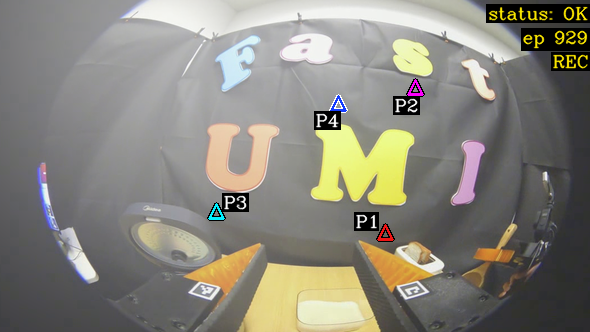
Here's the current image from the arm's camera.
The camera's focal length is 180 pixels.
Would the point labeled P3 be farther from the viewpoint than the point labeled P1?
yep
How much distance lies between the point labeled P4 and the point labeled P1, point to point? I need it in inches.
approx 20.9 inches
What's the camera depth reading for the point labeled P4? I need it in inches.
Close to 21.7 inches.
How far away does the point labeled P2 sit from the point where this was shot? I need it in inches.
Its depth is about 19.2 inches.
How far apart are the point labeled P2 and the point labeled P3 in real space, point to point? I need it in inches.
Estimated: 36.7 inches.
